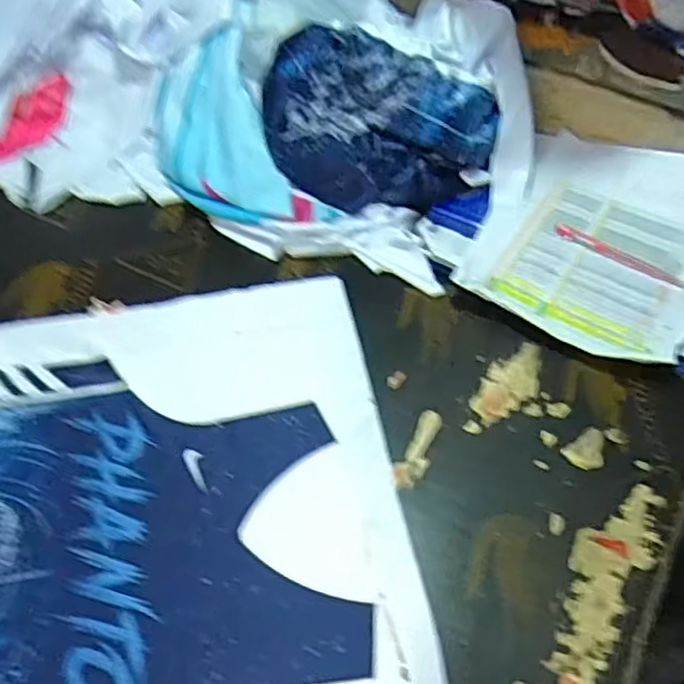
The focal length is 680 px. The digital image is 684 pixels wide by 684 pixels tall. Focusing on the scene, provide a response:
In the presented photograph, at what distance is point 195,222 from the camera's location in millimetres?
746

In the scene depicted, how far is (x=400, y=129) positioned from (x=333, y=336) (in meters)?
0.236

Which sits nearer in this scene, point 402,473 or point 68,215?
point 402,473

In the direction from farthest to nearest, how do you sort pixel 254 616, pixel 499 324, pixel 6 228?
pixel 6 228, pixel 499 324, pixel 254 616

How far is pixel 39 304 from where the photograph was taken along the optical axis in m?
0.673

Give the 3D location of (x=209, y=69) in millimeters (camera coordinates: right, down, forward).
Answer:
(-154, -318, 784)

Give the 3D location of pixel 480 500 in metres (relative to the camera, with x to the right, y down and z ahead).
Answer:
(0.110, 0.125, 0.541)

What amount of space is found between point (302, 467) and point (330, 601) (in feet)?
0.347

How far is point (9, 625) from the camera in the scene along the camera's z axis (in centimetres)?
47.2

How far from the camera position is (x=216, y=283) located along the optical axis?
69.9 cm

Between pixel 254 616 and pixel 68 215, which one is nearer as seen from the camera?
pixel 254 616

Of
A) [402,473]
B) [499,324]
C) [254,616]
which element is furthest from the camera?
[499,324]

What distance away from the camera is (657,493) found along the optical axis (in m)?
0.548

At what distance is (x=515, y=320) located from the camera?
0.657 m

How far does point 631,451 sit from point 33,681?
47.8 cm

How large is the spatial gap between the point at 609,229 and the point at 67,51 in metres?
0.661

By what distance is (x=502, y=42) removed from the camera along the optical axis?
28.15 inches

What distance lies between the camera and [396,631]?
0.475 metres

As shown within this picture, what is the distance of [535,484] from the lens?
1.810ft

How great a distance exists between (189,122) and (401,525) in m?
0.523

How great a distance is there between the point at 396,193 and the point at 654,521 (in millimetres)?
404

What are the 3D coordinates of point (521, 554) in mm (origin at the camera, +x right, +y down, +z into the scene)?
(134, 158, 514)

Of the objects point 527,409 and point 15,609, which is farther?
point 527,409
